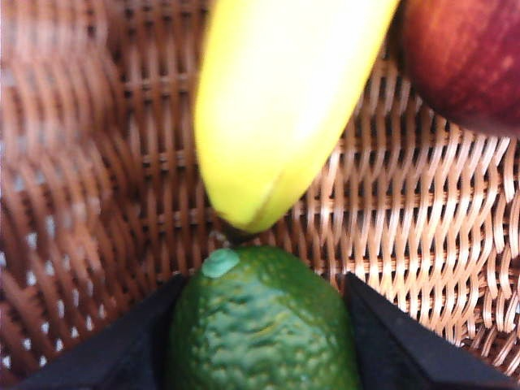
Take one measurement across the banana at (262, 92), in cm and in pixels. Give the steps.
True size: about 3.6 cm
Edge pixels: (200, 67), (344, 125)
Size in pixels = sqrt((344 - 200)^2 + (125 - 67)^2) = 155 px
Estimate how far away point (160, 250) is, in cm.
12.6
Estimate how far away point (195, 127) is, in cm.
8.9
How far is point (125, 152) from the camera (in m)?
0.114
